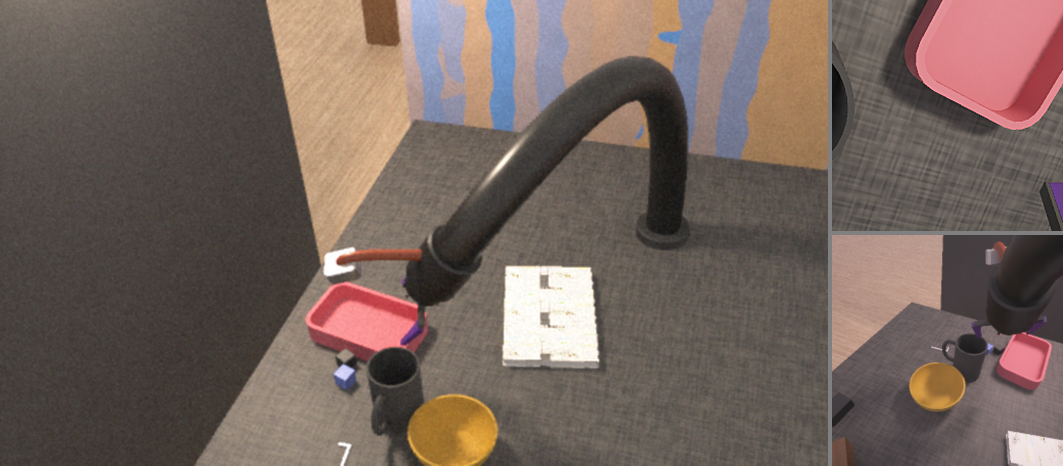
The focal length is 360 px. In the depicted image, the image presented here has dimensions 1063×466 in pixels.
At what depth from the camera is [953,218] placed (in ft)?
1.03

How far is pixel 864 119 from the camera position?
0.858ft

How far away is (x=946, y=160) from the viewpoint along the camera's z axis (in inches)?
11.63

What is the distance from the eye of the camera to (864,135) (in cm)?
26.5

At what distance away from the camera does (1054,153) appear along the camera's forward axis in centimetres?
32.9

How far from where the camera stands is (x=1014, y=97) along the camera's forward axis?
29.6 cm
